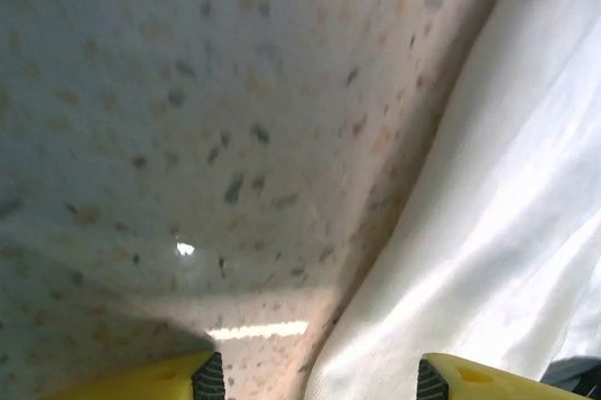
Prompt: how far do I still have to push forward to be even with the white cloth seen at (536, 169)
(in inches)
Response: 1.4 inches.

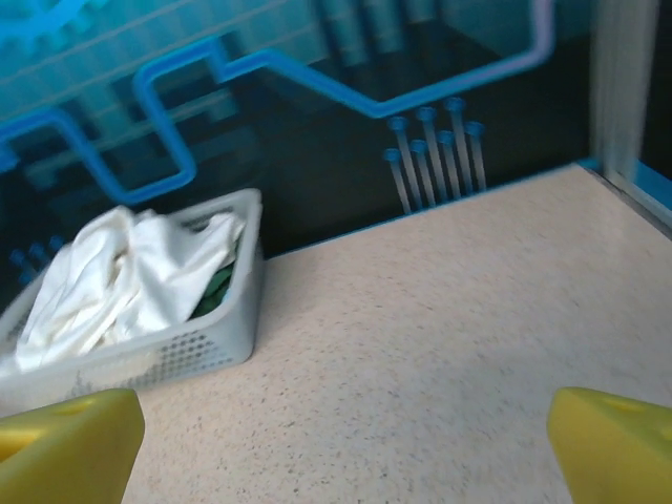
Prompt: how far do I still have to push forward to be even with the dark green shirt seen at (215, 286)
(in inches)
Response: 13.3 inches.

